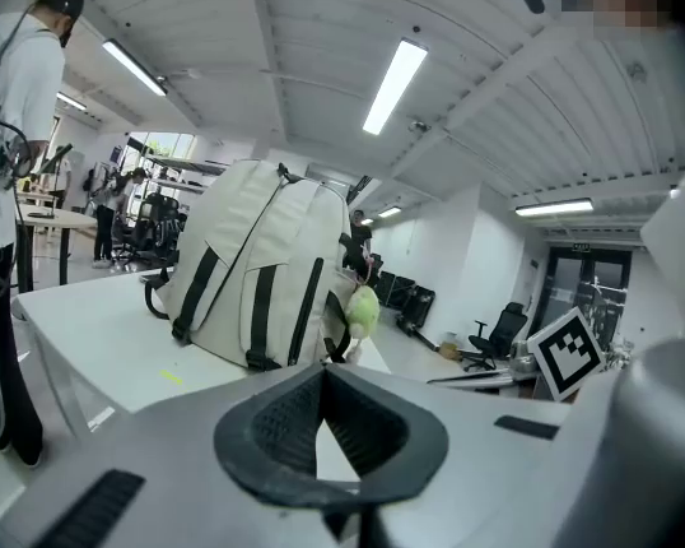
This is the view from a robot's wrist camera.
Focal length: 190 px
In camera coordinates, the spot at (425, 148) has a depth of 2264mm.
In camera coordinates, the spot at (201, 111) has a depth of 2247mm.
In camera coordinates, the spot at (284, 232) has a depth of 316mm.
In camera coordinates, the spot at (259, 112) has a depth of 2348mm.
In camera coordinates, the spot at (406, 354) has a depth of 2580mm.
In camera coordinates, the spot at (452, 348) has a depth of 2908mm.
